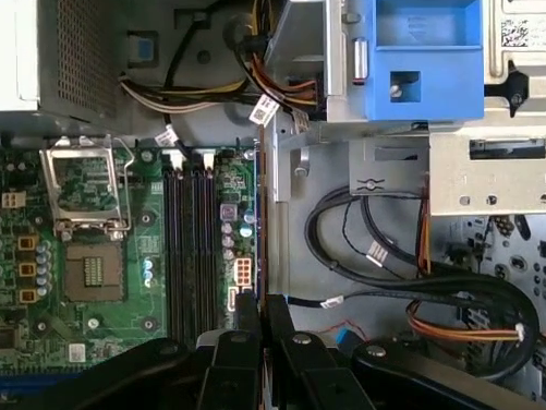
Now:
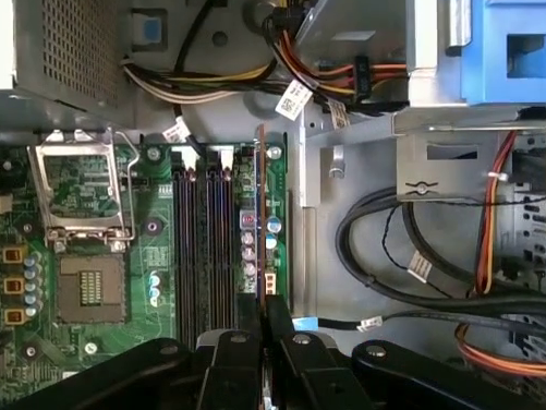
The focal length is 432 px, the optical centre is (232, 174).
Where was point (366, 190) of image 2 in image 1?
[331, 187]
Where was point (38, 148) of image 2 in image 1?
[48, 152]
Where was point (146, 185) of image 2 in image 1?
[140, 183]
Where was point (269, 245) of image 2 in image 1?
[246, 234]
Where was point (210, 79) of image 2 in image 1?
[195, 91]
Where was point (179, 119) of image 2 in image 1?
[168, 126]
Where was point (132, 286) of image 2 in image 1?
[129, 269]
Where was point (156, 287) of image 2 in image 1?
[149, 270]
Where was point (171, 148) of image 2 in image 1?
[162, 151]
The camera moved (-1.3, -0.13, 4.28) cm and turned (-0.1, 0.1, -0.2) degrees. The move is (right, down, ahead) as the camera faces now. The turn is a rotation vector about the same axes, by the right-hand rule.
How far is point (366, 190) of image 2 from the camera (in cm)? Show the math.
Same point in image 1: (331, 187)
Lens distortion: small
With the camera's turn undone = (331, 187) rotated by (0.1, -0.1, 0.2) degrees = (330, 187)
Parallax in x = 330 - 366 = -36 px
Pixels from centre = 330 - 232 = 98 px
Depth = (focal length * move right - pixels from centre * move ahead) / parallax = (432 * (-1.3) - 98 * 4.28) / (-36) = (-561.6 - 419.44) / (-36) = -981.04 / (-36) = 27.3 cm
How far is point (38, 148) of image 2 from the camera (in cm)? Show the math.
Same point in image 1: (48, 152)
Lens distortion: small
With the camera's turn undone = (48, 152) rotated by (0.1, -0.1, 0.2) degrees = (47, 151)
Parallax in x = 47 - 38 = 9 px, too small to triangulate
Estimated depth ≈ 23.5 cm
